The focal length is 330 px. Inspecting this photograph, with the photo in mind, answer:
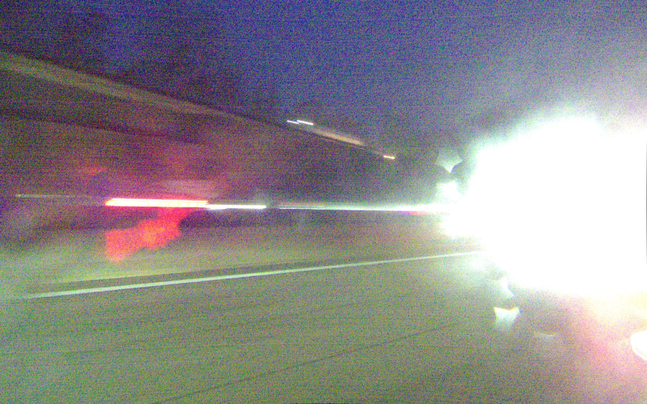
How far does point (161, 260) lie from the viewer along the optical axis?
275 inches

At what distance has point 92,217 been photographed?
7.68 meters

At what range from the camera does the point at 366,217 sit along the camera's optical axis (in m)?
11.7

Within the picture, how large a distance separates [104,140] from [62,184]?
3.29m

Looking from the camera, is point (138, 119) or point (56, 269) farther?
point (138, 119)

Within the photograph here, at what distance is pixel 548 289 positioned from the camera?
20.3 ft

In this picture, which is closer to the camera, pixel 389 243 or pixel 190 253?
pixel 190 253

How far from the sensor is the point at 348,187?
1318 inches

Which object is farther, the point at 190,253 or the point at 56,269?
the point at 190,253

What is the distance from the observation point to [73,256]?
6.31 metres

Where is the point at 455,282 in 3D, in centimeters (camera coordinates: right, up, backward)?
(255, -149, -654)

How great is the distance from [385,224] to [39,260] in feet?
28.2

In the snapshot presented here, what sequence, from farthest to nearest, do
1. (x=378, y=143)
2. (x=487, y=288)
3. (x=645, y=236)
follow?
(x=378, y=143), (x=645, y=236), (x=487, y=288)

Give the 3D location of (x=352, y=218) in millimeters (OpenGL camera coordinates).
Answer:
(915, -452, -11246)

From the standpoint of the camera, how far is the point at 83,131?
1922 cm

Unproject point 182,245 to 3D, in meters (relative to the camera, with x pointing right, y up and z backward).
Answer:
(-3.17, -0.88, -7.31)

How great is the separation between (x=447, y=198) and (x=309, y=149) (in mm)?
19112

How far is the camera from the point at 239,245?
8.02 metres

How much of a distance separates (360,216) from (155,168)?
51.5 feet

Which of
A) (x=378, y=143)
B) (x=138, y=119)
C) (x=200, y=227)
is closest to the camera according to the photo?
(x=200, y=227)

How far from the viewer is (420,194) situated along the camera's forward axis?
128 feet

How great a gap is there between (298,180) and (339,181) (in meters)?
4.67

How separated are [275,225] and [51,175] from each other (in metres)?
17.4
